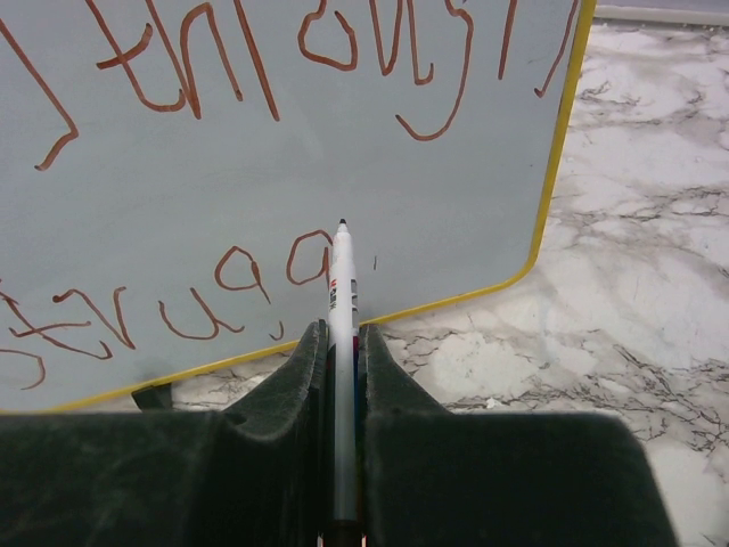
From the lens, the marker at (342,274) is about 16.2 cm away.
Measured in 3D, the distance from the marker at (342,274) to the spot at pixel (461,370) is 16.0 cm.
The distance from the camera to the spot at pixel (480,135) is 20.3 cm.
The front-to-back separation from the spot at pixel (433,189) back to the spot at pixel (484,360) is 7.4 cm.
When the spot at pixel (540,43) and the spot at pixel (461,370) are compared by distance to the camera, the closer is the spot at pixel (540,43).
